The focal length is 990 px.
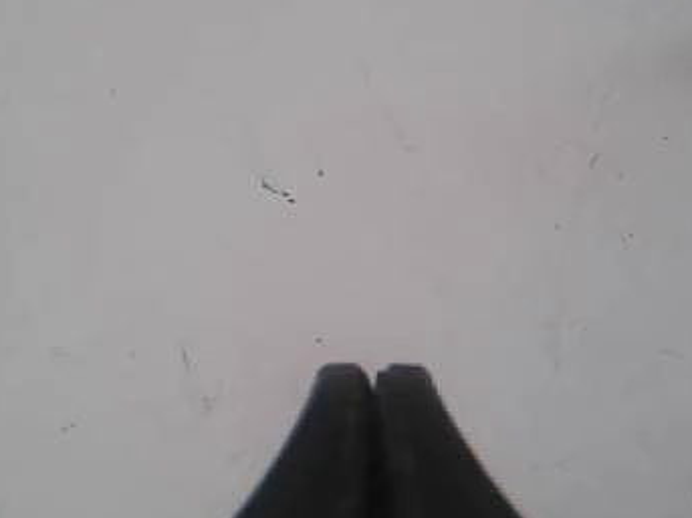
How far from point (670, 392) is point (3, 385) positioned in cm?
18.0

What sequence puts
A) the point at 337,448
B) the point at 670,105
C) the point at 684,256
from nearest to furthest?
the point at 337,448 → the point at 684,256 → the point at 670,105

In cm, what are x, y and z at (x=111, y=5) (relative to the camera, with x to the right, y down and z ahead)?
(-9.5, -10.3, 39.7)

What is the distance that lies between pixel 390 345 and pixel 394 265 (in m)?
0.031

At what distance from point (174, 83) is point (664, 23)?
19.9 cm

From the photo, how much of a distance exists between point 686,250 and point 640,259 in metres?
0.016

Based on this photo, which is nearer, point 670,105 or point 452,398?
point 452,398

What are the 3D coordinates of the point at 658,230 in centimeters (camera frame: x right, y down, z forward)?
(10.0, -0.9, 31.9)

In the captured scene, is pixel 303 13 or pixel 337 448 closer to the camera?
pixel 337 448

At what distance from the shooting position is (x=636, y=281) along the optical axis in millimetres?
304

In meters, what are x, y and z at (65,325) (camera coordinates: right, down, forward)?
(-0.079, 0.018, 0.285)

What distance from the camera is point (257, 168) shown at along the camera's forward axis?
0.333m

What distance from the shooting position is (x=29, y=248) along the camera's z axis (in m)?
0.304

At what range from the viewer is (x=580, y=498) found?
0.254 m

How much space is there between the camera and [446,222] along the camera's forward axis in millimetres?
318

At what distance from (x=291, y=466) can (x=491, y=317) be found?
0.204 metres

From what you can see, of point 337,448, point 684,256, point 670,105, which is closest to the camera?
point 337,448

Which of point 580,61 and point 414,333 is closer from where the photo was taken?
point 414,333

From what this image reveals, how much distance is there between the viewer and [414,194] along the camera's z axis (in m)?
0.326

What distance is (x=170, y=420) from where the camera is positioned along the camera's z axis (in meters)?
0.265

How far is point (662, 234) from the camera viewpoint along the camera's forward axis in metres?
0.318

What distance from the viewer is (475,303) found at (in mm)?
295

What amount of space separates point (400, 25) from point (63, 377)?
200 millimetres
